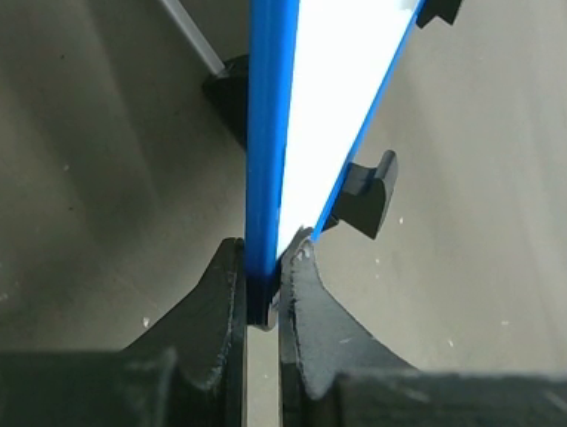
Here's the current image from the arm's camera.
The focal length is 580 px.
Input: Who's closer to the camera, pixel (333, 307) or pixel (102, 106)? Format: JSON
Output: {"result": "pixel (333, 307)"}
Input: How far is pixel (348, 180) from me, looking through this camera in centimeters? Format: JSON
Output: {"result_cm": 19.0}
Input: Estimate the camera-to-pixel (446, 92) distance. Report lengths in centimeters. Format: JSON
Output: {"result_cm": 32.1}
